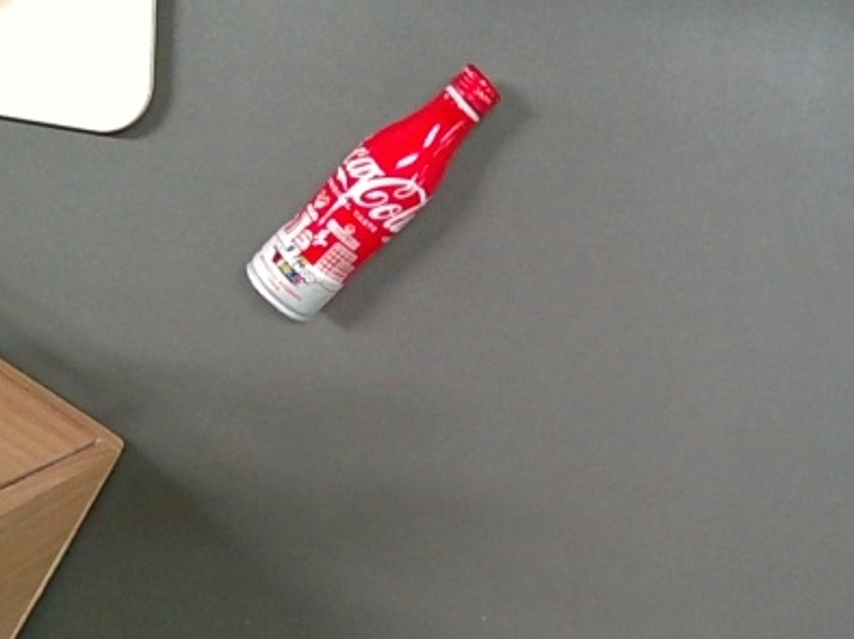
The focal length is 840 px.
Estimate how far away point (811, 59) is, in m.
0.502
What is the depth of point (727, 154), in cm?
51.8
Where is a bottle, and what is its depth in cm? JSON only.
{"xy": [389, 176], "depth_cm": 48.5}
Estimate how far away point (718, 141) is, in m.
0.516
